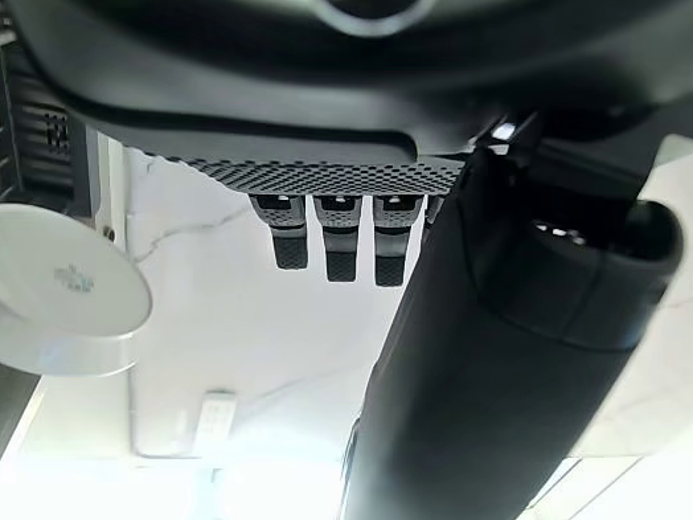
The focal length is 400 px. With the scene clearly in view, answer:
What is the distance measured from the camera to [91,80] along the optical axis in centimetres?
5.4

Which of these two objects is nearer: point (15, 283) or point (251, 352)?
point (15, 283)

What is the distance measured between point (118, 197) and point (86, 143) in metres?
0.169

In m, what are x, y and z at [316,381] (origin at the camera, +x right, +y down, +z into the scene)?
(-0.070, 0.293, 0.964)

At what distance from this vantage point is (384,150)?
65 millimetres

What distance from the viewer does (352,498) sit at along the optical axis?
0.085 m

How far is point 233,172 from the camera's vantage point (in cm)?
9.9

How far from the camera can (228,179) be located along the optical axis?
10.3 cm

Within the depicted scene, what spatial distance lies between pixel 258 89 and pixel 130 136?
26 mm

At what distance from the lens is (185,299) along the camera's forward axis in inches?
30.15

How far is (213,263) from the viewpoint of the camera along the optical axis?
0.731 metres

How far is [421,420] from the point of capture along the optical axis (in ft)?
0.217

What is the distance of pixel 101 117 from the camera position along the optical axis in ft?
0.197

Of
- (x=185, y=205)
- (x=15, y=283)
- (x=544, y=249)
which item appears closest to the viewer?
(x=544, y=249)

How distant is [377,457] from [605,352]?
0.044 m

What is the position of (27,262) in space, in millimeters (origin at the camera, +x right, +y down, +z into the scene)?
(-246, 2, 327)

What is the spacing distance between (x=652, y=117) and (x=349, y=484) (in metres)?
0.085

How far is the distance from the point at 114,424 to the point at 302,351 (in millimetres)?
380

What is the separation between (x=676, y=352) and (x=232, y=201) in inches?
36.29

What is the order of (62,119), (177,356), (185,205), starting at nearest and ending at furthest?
(62,119) < (185,205) < (177,356)

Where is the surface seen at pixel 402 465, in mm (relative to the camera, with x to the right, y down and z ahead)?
(10, 37, 71)

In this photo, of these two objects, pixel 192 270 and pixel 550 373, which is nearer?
pixel 550 373
